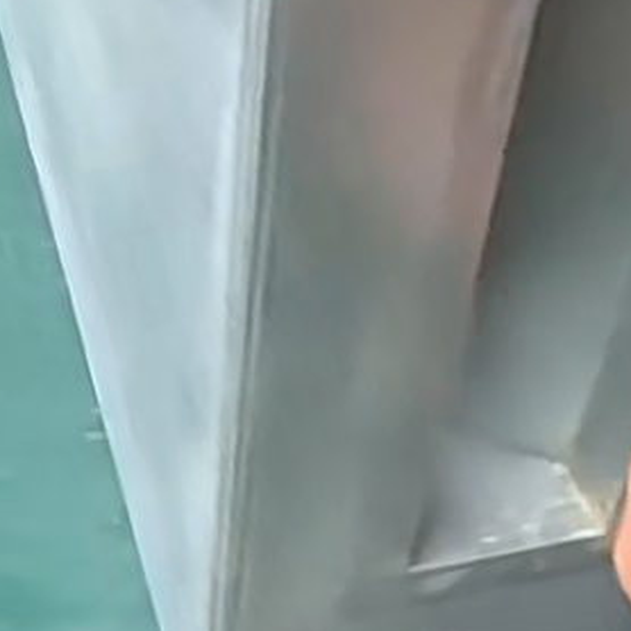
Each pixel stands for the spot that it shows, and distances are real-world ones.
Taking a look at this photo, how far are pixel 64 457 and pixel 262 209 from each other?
22.9 cm

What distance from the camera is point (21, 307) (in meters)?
0.493

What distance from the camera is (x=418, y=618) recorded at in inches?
12.74

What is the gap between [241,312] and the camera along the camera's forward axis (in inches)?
9.59

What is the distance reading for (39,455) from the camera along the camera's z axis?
17.21 inches

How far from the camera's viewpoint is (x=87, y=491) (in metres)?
0.426

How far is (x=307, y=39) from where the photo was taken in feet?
0.687

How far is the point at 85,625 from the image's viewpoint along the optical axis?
389 millimetres

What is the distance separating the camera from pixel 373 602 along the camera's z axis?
313 millimetres

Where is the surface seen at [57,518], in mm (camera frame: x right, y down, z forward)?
(-80, 63, 420)

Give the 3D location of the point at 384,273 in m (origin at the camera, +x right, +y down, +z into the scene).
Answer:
(0.012, -0.007, 0.244)

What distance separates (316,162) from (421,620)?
0.142m

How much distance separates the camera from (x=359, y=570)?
0.304m

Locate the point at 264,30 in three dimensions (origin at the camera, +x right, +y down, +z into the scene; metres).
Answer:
(-0.008, -0.042, 0.209)
